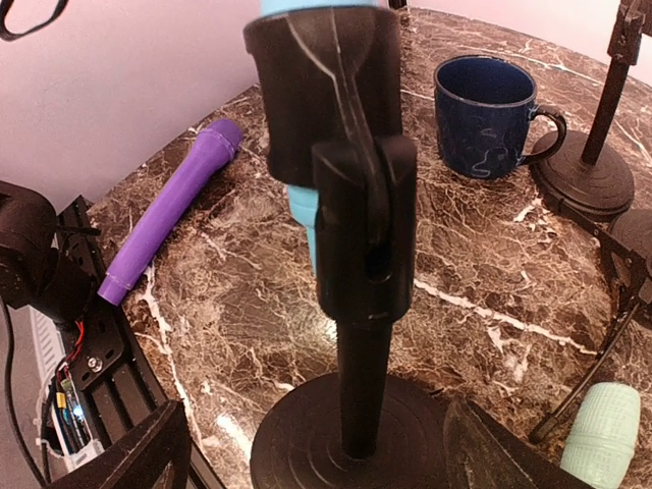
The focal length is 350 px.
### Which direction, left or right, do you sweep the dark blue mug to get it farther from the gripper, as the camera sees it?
right

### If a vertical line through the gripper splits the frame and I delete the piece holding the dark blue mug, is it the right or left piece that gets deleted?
right

